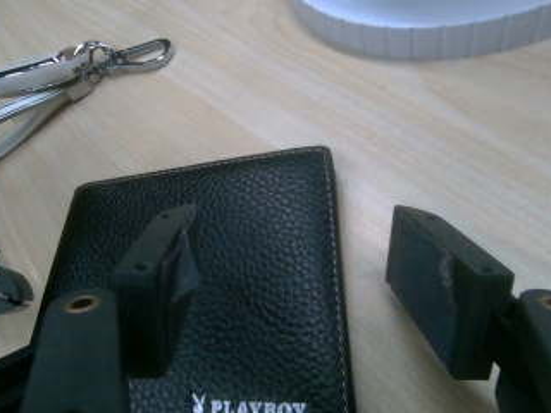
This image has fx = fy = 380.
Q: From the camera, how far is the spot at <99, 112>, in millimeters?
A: 208 millimeters.
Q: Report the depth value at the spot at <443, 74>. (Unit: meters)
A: 0.149 meters.
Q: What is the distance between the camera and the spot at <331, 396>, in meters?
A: 0.098 meters.
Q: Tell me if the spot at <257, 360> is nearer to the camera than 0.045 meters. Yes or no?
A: No.
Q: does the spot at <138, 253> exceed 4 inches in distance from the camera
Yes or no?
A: No.
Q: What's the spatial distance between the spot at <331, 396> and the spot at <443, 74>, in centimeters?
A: 12.4 centimeters.
